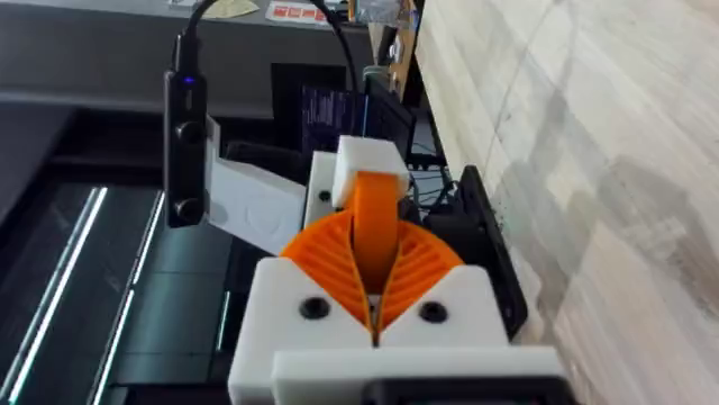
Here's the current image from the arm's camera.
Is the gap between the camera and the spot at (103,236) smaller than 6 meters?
Yes.
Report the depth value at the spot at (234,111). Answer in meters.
3.35 meters.
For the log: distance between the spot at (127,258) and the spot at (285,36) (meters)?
2.05 meters.
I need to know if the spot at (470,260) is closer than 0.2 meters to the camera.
No.
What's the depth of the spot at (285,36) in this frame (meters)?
3.04 meters.
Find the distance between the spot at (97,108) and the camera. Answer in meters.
3.20 meters.
